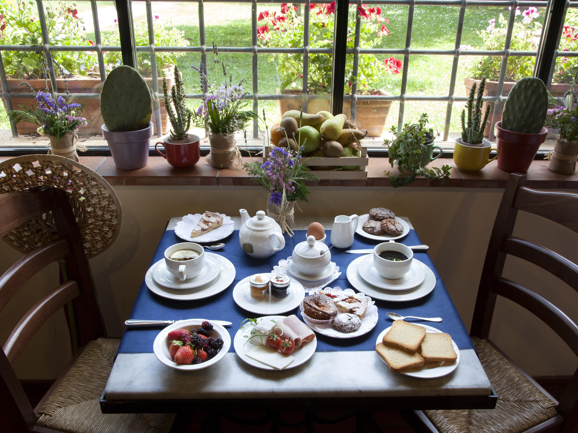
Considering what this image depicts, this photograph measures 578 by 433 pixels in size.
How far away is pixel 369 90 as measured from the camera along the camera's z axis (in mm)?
1989

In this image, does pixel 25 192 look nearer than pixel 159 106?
Yes

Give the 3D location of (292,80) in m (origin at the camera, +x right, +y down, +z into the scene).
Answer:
(0.01, -0.61, 1.96)

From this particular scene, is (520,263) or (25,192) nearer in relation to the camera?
(25,192)

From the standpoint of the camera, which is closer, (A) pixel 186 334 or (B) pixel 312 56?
(A) pixel 186 334

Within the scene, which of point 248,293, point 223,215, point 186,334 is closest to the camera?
point 186,334

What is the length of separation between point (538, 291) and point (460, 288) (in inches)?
13.2

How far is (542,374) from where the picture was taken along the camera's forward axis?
2.17m

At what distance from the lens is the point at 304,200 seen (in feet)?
5.37

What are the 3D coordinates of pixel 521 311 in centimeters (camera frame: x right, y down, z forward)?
(108, 44, 206)

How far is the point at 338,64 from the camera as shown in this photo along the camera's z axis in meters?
1.90

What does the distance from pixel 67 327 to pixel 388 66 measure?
1878 mm

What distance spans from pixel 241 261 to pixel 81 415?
0.64 meters

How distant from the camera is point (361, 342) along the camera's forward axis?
1137mm

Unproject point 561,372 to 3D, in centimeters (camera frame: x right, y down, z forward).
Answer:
(133, 76, 216)

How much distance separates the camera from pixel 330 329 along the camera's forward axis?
1.17m

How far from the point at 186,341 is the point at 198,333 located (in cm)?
4

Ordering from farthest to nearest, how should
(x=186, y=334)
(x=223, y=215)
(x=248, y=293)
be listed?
1. (x=223, y=215)
2. (x=248, y=293)
3. (x=186, y=334)

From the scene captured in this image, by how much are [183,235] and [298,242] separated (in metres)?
0.42

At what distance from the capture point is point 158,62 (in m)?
1.92

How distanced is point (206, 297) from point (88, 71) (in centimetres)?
126

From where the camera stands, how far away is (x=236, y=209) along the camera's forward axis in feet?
6.37

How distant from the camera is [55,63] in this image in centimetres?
190
